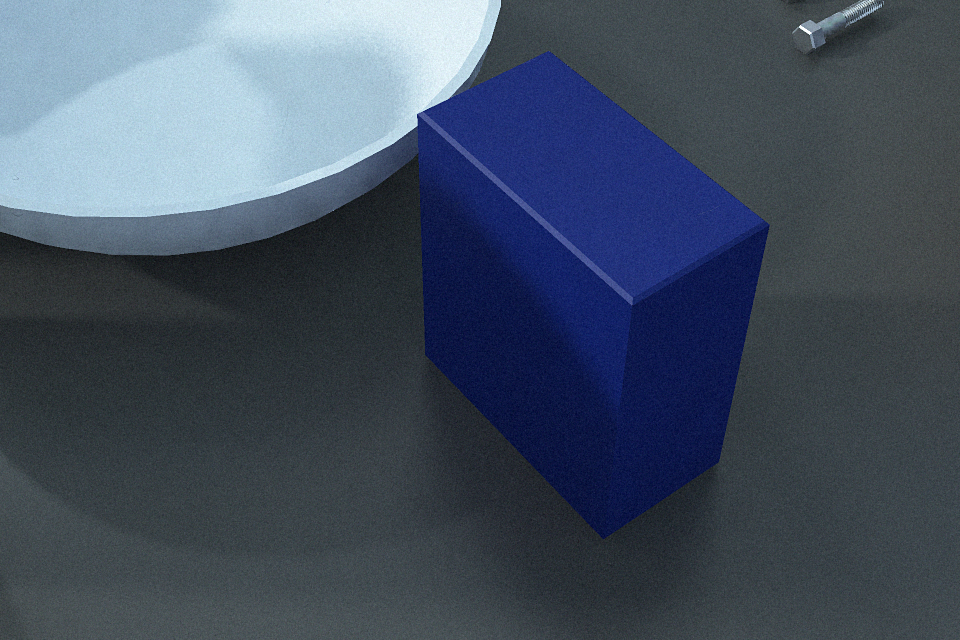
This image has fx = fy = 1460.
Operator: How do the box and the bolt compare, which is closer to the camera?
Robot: The box.
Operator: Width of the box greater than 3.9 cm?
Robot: Yes.
